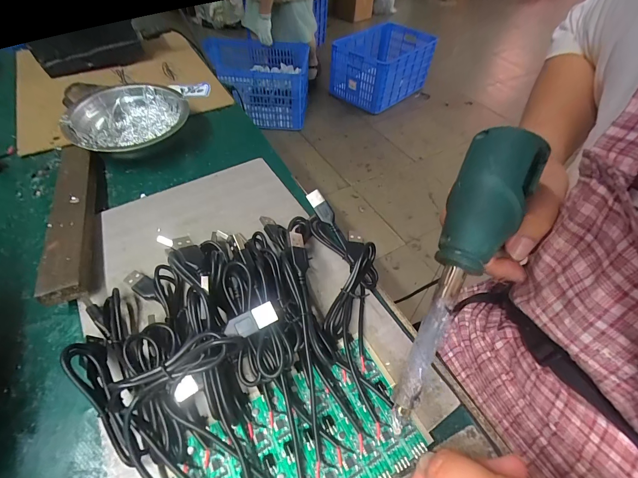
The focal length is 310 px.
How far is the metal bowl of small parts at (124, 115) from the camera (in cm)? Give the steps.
Edge pixels: (60, 128), (189, 109)
Actual span ≈ 14.8 cm
Span in pixels = √((189 − 60)² + (128 − 109)²) = 130 px
Distance from the camera = focal length × actual span / span in pixels = 310 × 14.8 / 130 = 35.3 cm
